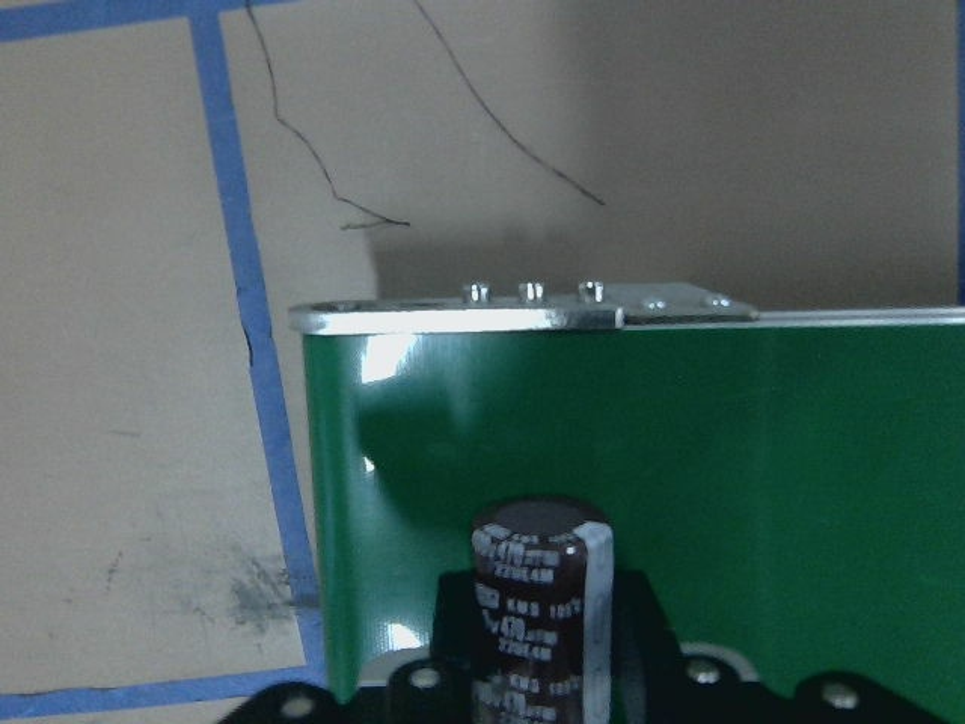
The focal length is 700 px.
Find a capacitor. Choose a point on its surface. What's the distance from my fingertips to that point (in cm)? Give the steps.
Where the fingertips would meet: pixel (540, 615), depth: about 16.0 cm
Capacitor: pixel (540, 549), depth: about 14.0 cm
Ahead = object depth - fingertip depth = 14.0 - 16.0 = -2.0 cm
Right of the fingertips: about -0.1 cm
Down from the fingertips: about -2.0 cm
Straight-line distance = sqrt(ahead^2 + right^2 + down^2) = sqrt((-2.0)^2 + (-0.1)^2 + (-2.0)^2) = 2.8 cm
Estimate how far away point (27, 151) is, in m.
0.232
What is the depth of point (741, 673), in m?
0.118
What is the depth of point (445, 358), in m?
0.169
